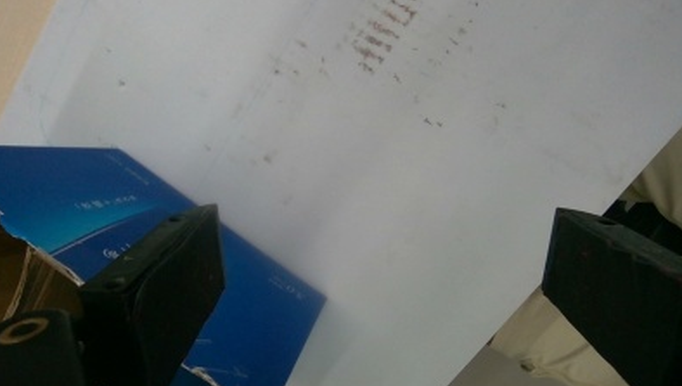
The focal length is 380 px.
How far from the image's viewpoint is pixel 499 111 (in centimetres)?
24.3

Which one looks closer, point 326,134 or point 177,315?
point 177,315

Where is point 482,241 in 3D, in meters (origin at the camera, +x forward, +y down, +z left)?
(0.255, 0.033, -0.096)

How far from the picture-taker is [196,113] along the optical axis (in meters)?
0.274

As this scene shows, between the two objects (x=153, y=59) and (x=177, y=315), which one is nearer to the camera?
(x=177, y=315)

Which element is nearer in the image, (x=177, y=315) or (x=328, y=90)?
(x=177, y=315)

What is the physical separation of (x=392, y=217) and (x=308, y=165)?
0.226 ft

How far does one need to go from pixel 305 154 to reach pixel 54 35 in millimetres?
210

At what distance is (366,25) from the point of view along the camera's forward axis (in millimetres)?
249

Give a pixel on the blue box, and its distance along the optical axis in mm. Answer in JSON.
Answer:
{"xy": [82, 201], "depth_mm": 207}

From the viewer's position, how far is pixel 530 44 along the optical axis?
0.236 m

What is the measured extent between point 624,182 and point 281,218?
0.230 meters

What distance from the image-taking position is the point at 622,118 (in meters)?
0.234

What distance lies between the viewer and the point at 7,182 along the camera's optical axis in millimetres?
184

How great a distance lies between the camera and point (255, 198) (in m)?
0.276

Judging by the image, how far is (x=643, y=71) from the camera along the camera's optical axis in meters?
0.229

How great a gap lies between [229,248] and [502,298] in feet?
0.631

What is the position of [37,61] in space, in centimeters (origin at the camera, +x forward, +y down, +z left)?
(28.7, -10.0, 23.1)
